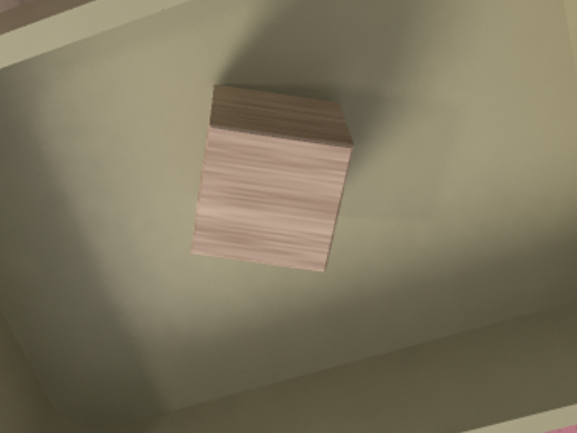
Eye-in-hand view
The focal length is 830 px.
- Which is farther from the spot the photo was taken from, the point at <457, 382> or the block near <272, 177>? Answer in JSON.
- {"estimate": "point at <457, 382>"}
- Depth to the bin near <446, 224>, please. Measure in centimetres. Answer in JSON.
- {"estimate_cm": 27.3}
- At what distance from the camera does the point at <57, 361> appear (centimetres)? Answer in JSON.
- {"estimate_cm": 28.9}
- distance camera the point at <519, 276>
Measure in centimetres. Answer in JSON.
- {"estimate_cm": 28.2}
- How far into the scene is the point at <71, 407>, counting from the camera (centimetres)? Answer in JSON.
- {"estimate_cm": 29.8}
